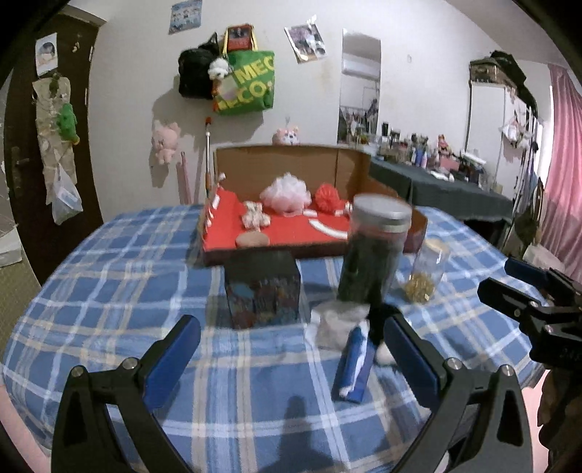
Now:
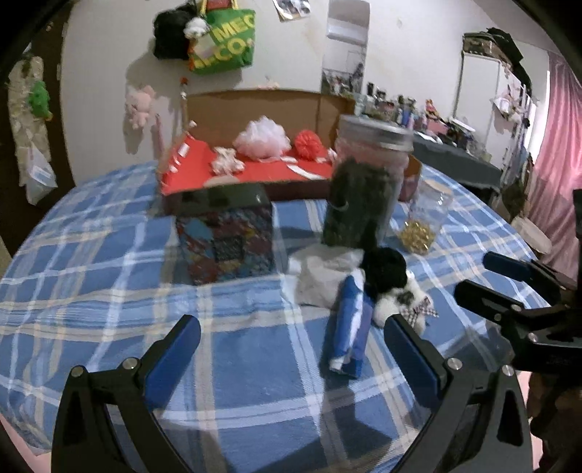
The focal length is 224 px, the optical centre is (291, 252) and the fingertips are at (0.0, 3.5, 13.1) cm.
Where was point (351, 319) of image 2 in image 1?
[357, 359]
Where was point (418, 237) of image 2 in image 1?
[420, 288]
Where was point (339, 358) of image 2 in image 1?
[346, 388]
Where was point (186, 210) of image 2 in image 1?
[234, 275]
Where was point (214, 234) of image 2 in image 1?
[255, 294]
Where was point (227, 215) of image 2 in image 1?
[266, 282]
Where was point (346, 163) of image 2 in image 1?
[357, 238]
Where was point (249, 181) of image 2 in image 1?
[278, 243]
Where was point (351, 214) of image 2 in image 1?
[360, 277]
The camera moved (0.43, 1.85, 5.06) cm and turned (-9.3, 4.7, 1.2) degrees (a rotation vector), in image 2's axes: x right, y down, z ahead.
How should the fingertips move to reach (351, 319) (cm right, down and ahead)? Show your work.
In image 1: (357, 359)
Lens distortion: too large to triangulate
Estimated depth ≈ 13.8 cm
Right of the camera ≈ 3.9 cm
Down from the camera ≈ 4.3 cm
From the fingertips = (right, down, depth) − fingertips = (3.9, 4.3, 13.8) − (0.0, 3.5, 13.1) = (3.9, 0.8, 0.7) cm
Would the fingertips close on that exact spot? maybe
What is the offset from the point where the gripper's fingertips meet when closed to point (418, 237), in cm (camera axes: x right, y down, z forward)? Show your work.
In image 1: (420, 288)
Lens distortion: too large to triangulate
Estimated depth ≈ 21.4 cm
Right of the camera ≈ 13.8 cm
Down from the camera ≈ -1.7 cm
From the fingertips = (right, down, depth) − fingertips = (13.8, -1.7, 21.4) − (0.0, 3.5, 13.1) = (13.8, -5.2, 8.3) cm
Would the fingertips close on that exact spot? no
